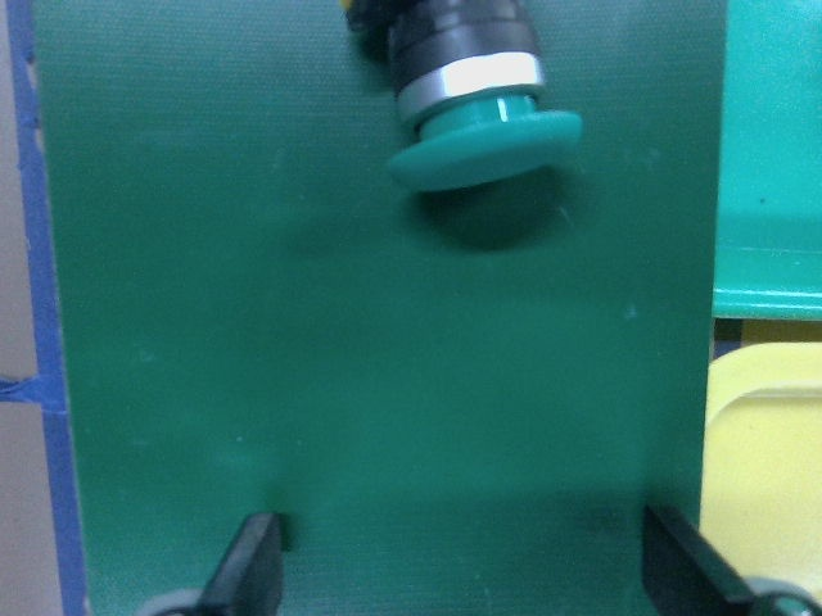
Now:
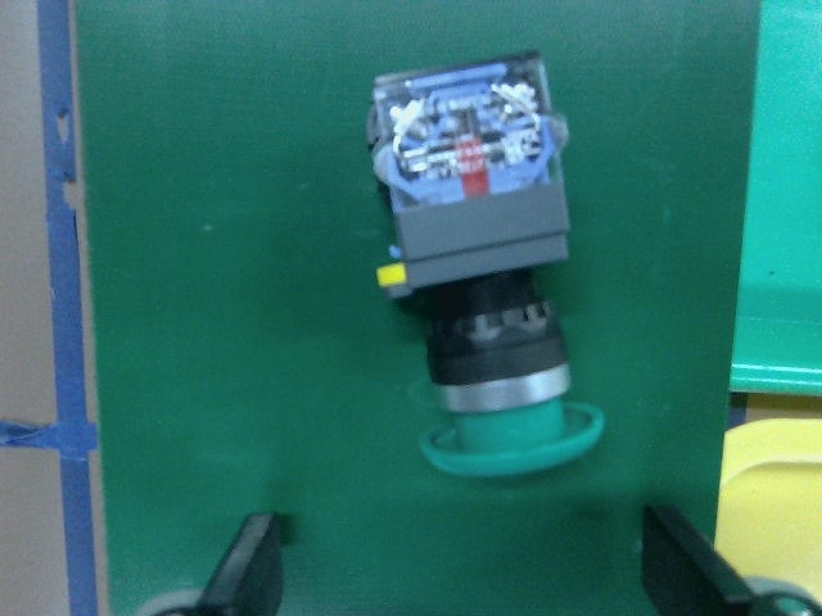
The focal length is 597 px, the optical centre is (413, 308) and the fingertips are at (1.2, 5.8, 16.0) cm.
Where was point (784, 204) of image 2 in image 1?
[771, 130]
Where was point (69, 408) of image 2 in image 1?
[49, 361]
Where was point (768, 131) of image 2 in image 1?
[751, 54]
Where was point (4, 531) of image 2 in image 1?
out of view
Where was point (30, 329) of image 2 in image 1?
[6, 280]
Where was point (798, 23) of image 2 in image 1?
out of view
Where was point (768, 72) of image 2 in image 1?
out of view
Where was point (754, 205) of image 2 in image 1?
[741, 132]
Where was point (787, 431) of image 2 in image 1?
[783, 357]
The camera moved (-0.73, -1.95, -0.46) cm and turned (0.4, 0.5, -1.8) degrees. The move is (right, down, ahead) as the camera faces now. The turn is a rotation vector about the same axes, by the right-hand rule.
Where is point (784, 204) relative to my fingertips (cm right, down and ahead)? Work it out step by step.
In image 1: (771, 130)
Lens distortion: small
Corrected for the turn = (771, 130) rotated by (-0.4, -0.5, 1.8) degrees = (769, 147)
Parallax in y = 147 - 204 = -57 px
Pixels from centre = 147 - 308 = -161 px
Depth = (focal length * move down - pixels from centre * move ahead) / parallax = (597 * (-1.95) - (-161) * (-0.46)) / (-57) = (-1164.15 - 74.06) / (-57) = -1238.21 / (-57) = 21.7 cm
Right of the camera = (x - centre x) * depth / focal length = (784 - 413) * 21.7 / 597 = 13.5 cm
Down from the camera = (y - centre y) * depth / focal length = (204 - 308) * 21.7 / 597 = -3.8 cm
From the fingertips = (right, down, depth) - fingertips = (13.5, -3.8, 21.7) - (1.2, 5.8, 16.0) = (12.3, -9.6, 5.7) cm
Would the fingertips close on that exact spot? no
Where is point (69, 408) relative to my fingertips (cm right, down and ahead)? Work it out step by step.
In image 1: (49, 361)
Lens distortion: small
Corrected for the turn = (49, 361) rotated by (-0.4, -0.5, 1.8) degrees = (40, 354)
Parallax in y = 354 - 408 = -54 px
Pixels from centre = 354 - 308 = 46 px
Depth = (focal length * move down - pixels from centre * move ahead) / parallax = (597 * (-1.95) - 46 * (-0.46)) / (-54) = (-1164.15 - (-21.16)) / (-54) = -1142.99 / (-54) = 21.2 cm
Right of the camera = (x - centre x) * depth / focal length = (69 - 413) * 21.2 / 597 = -12.2 cm
Down from the camera = (y - centre y) * depth / focal length = (408 - 308) * 21.2 / 597 = 3.6 cm
From the fingertips = (right, down, depth) - fingertips = (-12.2, 3.6, 21.2) - (1.2, 5.8, 16.0) = (-13.4, -2.2, 5.2) cm
Would the fingertips close on that exact spot? no
